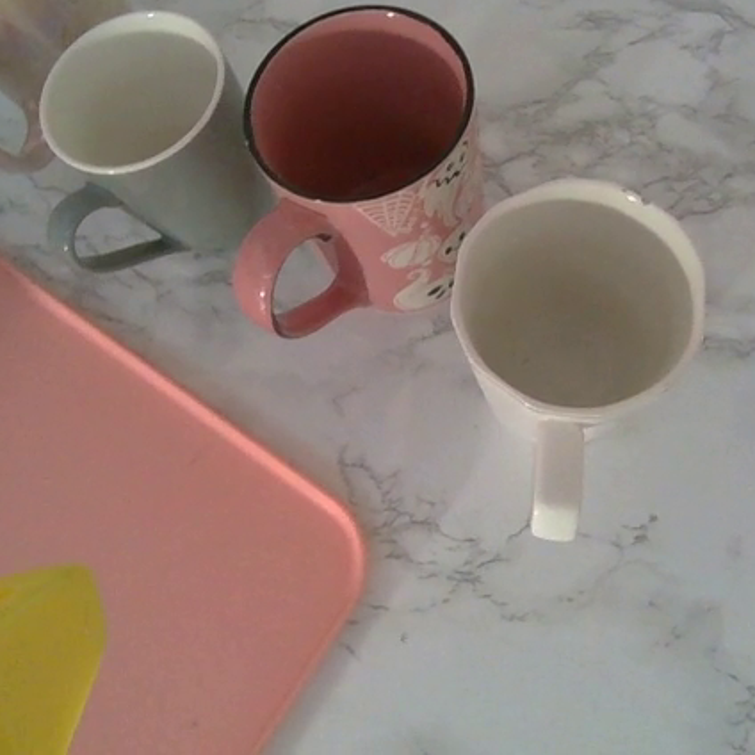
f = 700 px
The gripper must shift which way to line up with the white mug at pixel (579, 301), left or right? Right.
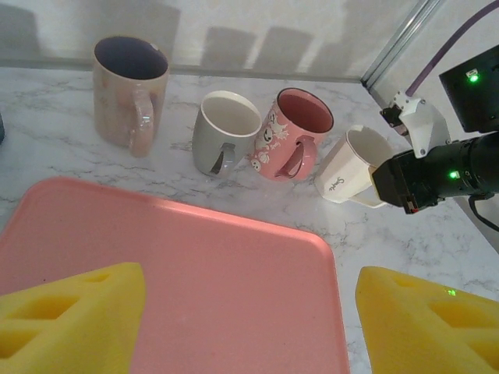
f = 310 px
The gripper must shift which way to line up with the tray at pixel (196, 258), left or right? Left.
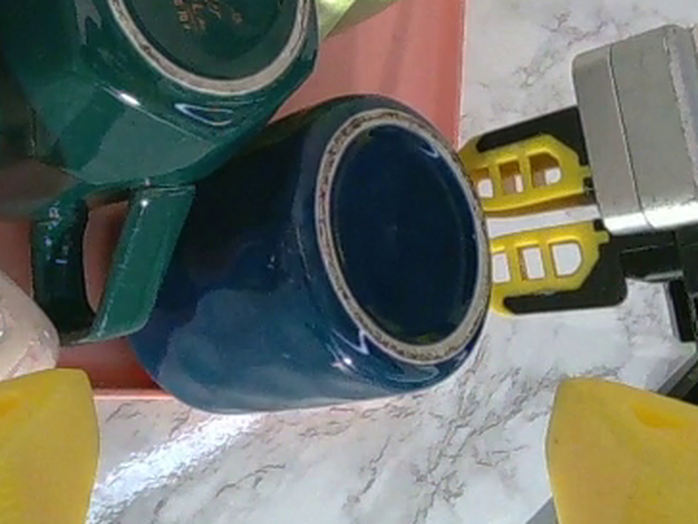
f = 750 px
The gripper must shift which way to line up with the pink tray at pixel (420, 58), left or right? Right.
